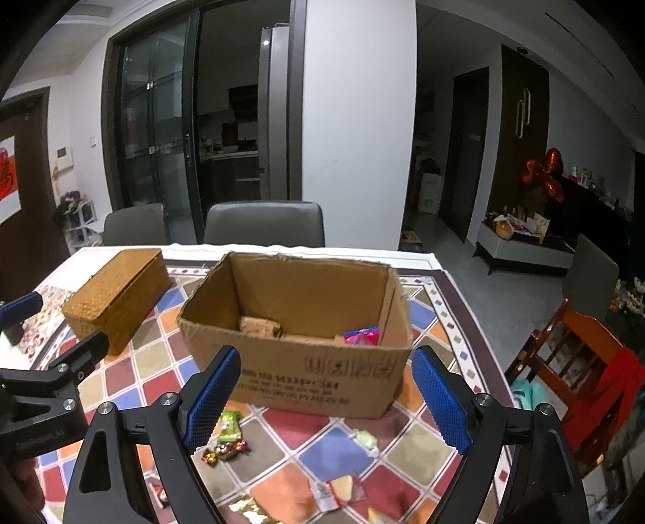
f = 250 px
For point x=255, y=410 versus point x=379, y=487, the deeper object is point x=255, y=410.
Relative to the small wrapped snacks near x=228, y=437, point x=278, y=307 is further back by 13 cm.
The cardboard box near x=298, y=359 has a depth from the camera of 21 cm.
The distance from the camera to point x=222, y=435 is 24 cm.
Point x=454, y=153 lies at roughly 263 cm from the camera.
